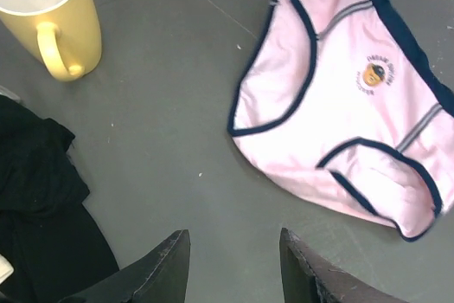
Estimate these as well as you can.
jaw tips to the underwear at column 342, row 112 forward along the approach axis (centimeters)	23.2
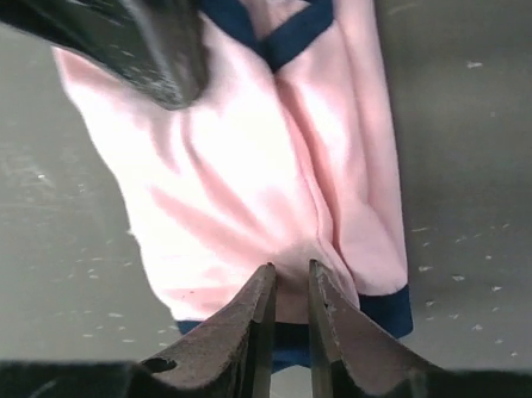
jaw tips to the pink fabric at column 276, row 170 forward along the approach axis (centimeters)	0.9
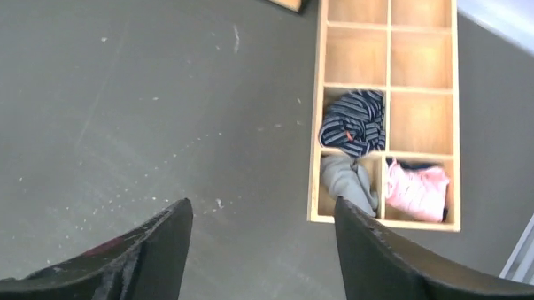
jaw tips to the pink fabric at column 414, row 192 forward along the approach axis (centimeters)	14.0
